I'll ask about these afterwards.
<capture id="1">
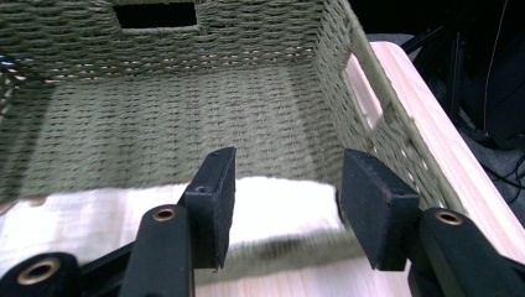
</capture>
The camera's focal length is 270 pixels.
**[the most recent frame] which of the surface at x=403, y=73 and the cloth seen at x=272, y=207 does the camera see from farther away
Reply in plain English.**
The surface at x=403, y=73 is deeper.

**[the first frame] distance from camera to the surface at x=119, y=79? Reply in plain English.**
The depth is 343 mm.

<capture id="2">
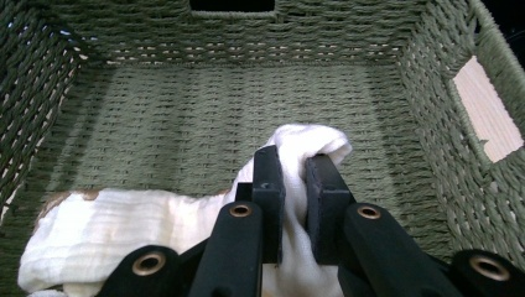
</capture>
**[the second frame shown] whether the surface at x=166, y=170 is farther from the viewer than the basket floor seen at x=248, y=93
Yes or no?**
no

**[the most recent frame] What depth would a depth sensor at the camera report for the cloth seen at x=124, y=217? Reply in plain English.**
Somewhere near 211 mm.

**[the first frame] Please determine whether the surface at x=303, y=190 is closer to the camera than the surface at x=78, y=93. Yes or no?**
yes

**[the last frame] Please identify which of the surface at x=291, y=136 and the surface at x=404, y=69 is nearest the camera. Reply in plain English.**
the surface at x=291, y=136

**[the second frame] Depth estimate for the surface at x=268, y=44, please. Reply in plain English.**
Depth: 291 mm.

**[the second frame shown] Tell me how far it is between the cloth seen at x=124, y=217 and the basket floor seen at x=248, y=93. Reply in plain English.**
approx 173 mm

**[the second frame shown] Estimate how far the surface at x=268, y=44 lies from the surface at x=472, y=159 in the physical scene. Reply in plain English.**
I get 214 mm.

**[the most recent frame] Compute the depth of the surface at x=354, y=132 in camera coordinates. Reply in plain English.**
I'd say 276 mm.

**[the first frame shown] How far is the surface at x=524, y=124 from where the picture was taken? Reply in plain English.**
Around 1028 mm.

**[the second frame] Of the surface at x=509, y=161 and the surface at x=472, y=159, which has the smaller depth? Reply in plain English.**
Closer: the surface at x=509, y=161

